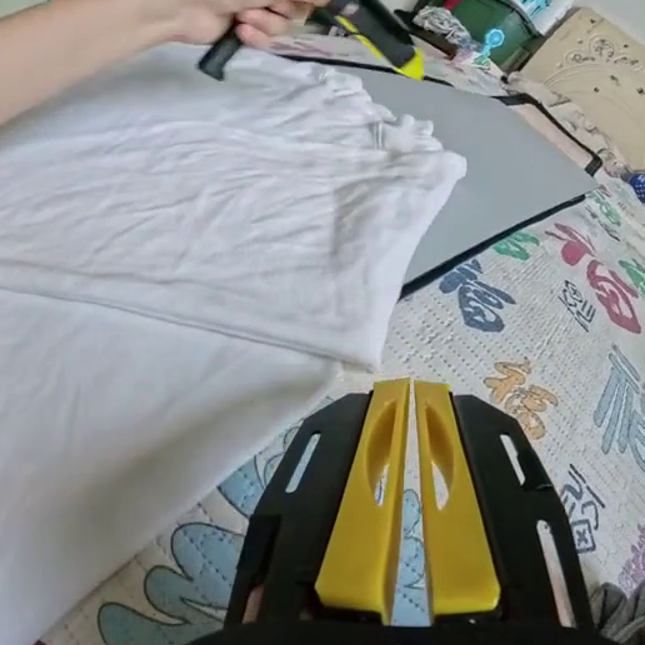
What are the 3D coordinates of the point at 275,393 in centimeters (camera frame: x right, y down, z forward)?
(-6.3, 9.0, 45.9)

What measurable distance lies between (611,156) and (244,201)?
12.919 feet

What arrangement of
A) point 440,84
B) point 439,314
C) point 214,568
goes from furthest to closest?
point 440,84 > point 439,314 > point 214,568

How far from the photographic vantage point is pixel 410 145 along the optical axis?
96.1cm

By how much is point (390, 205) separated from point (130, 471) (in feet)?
2.223

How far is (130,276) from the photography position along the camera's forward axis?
1.583ft

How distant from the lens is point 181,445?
386mm

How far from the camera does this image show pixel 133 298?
0.465m

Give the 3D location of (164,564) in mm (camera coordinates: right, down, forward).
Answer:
(-193, 250, 318)

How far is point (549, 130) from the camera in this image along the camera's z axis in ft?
7.824

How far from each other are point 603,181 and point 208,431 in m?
3.135

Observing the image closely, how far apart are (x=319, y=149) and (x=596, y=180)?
2.469 m

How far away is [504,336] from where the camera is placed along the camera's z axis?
0.639m

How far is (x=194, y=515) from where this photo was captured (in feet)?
1.174

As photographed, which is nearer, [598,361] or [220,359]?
[220,359]

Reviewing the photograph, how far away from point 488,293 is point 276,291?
454mm

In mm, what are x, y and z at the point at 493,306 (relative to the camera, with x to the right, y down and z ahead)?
(354, -43, 683)

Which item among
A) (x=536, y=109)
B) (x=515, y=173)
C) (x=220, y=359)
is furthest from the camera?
(x=536, y=109)

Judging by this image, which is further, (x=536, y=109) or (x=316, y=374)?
(x=536, y=109)

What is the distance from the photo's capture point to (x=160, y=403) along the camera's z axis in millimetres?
399

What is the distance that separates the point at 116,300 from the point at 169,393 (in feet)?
0.517

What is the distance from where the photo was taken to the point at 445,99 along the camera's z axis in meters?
1.580

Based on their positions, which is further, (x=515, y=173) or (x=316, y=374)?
(x=515, y=173)
